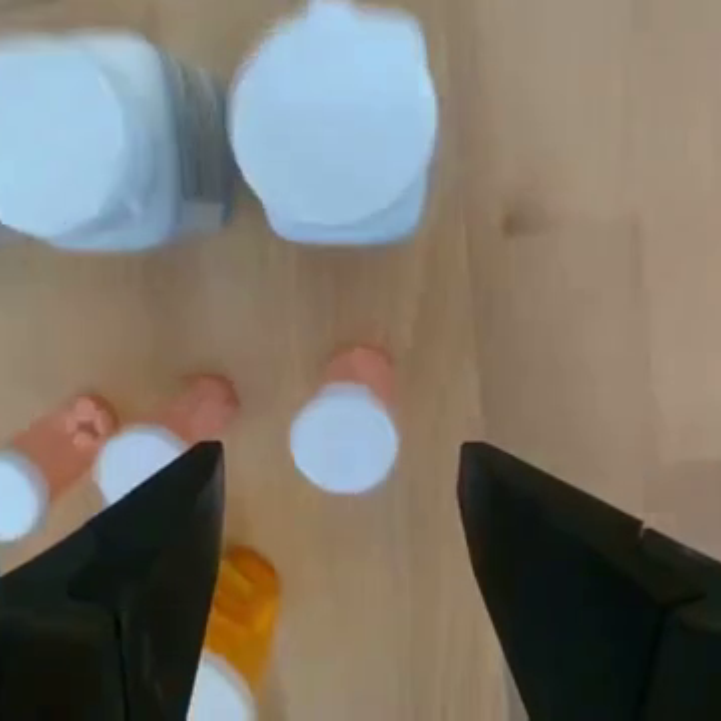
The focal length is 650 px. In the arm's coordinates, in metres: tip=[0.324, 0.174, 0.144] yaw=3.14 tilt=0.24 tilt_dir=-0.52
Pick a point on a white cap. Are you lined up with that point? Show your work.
White cap: pixel (345, 441)
Spot straight below the gripper: (392, 335)
Gap right in the picture ≈ -0.007 m
Gap up in the picture ≈ -0.015 m
Picture right, in the arm's axes = (cos(yaw), sin(yaw)) = (cos(3.14), sin(3.14)) = (-1.000, 0.002)
Picture up, in the arm's axes = (-sin(yaw), cos(yaw)) = (-0.002, -1.000)
Move = gap right × picture right + gap up × picture up = -0.007 × (-1.000, 0.002) + (-0.015) × (-0.002, -1.000) = (0.007, 0.015) m
New position = tip + move = (0.324, 0.174) + (0.007, 0.015) = (0.331, 0.189) m
Distance to move = √(0.007² + 0.015²) = 0.017 m
Lined up (within 0.02 m)? 0.017 < 0.02, so yes
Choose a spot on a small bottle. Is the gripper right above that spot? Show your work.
Small bottle: pixel (7, 481)
Spot straight below the gripper: (392, 335)
Gap right in the picture ≈ -0.102 m
Gap up in the picture ≈ -0.033 m
Picture right, in the arm's axes = (cos(yaw), sin(yaw)) = (cos(3.14), sin(3.14)) = (-1.000, 0.002)
Picture up, in the arm's axes = (-sin(yaw), cos(yaw)) = (-0.002, -1.000)
Move = gap right × picture right + gap up × picture up = -0.102 × (-1.000, 0.002) + (-0.033) × (-0.002, -1.000) = (0.102, 0.033) m
New position = tip + move = (0.324, 0.174) + (0.102, 0.033) = (0.426, 0.207) m
Distance to move = √(0.102² + 0.033²) = 0.107 m
Lined up (within 0.02 m)? 0.107 ≥ 0.02, so no
